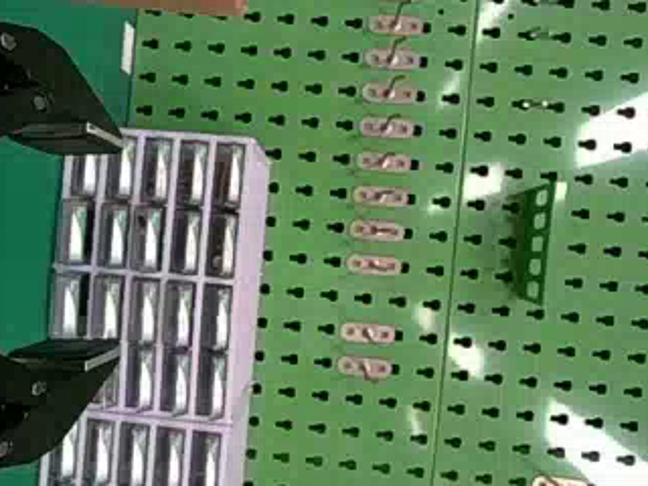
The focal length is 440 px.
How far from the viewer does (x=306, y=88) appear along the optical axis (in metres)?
0.742

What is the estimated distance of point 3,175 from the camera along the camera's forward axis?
0.453 metres

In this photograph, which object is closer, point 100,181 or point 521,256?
point 100,181

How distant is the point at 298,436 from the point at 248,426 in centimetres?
8.6

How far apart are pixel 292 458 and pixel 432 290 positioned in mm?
364

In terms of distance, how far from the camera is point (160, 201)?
0.544 metres

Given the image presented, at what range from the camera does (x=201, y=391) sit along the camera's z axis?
1.791 ft

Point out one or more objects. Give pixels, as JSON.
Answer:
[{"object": "box", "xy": [171, 7]}]

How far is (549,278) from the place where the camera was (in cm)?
63.2

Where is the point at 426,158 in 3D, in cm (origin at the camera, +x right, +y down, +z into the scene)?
(16.8, -13.8, 72.8)

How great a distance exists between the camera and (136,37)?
733 millimetres

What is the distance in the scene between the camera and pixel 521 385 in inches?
28.40

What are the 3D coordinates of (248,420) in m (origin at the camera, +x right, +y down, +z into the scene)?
(-0.127, 0.295, 0.718)

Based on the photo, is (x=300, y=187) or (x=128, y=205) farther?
(x=300, y=187)

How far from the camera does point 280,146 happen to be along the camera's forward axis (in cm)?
73.1

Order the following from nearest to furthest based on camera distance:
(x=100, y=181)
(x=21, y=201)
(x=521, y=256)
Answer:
(x=21, y=201), (x=100, y=181), (x=521, y=256)

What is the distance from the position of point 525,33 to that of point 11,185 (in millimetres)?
790

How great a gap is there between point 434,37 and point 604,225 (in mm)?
413
